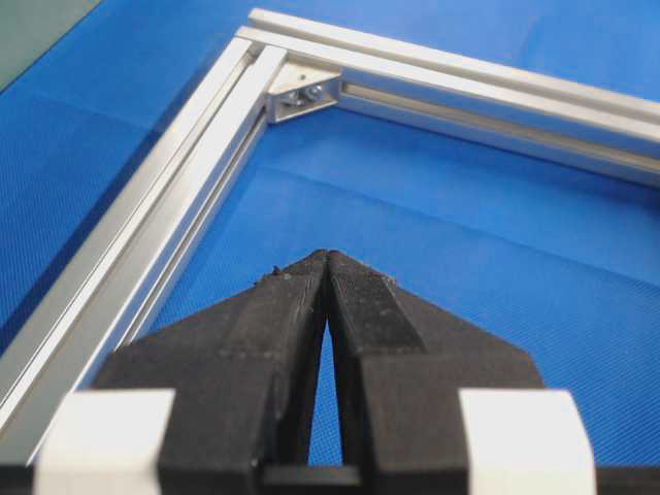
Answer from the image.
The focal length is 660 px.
What is the true 3D distance from the spot at (22,136) to the spot at (191,421) (centimeters)? Digits only. 30.0
The spot at (572,56) and the spot at (396,244): distance (centimeters)? Digits only. 18.9
Is the spot at (572,56) farther from the camera than the spot at (650,383)? Yes
